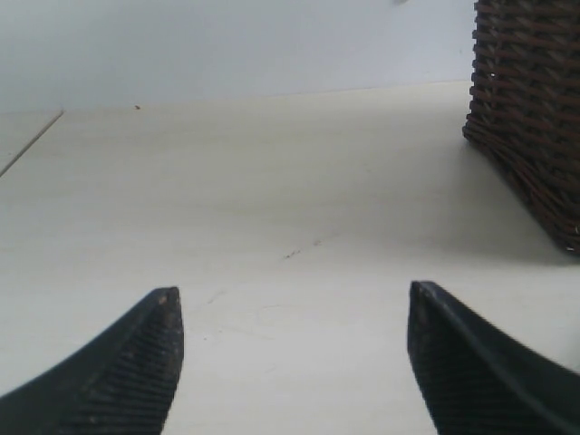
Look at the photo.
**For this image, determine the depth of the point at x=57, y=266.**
15.7 inches

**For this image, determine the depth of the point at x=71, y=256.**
16.1 inches

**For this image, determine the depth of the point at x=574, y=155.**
13.5 inches

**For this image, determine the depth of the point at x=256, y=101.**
26.5 inches

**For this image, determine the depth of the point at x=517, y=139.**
16.5 inches

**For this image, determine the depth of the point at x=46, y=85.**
26.8 inches

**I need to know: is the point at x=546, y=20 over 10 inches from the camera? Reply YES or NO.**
YES

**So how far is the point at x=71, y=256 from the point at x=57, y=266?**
0.6 inches

